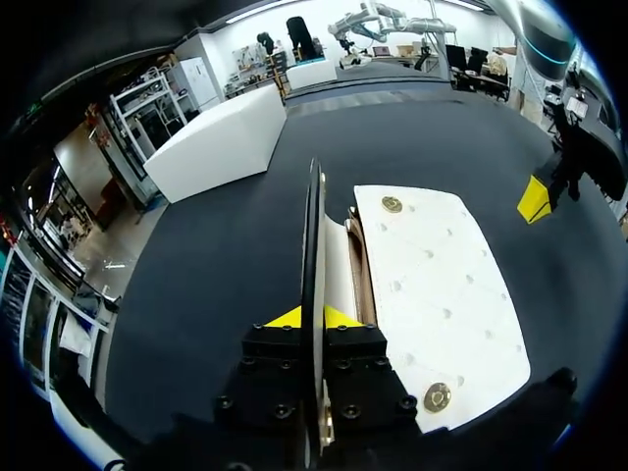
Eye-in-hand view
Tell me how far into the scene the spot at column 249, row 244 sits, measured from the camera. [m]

0.298 m

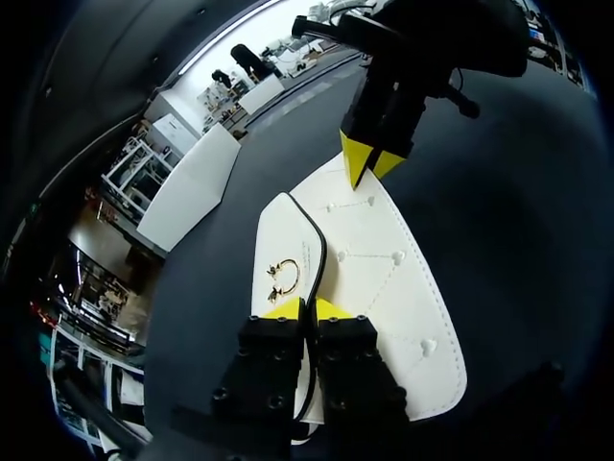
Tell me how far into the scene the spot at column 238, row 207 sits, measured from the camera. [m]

0.405 m

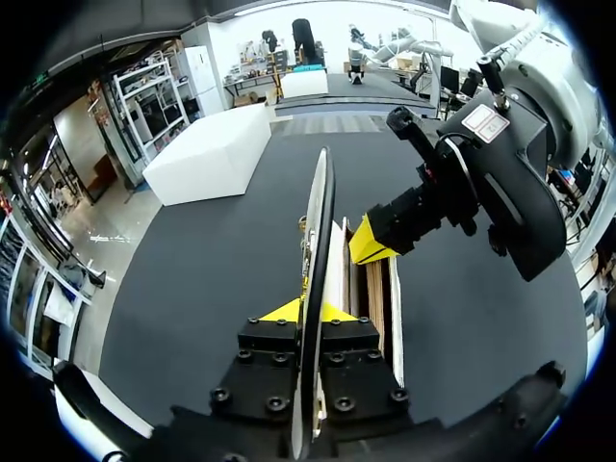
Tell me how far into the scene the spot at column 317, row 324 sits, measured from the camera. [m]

0.087 m

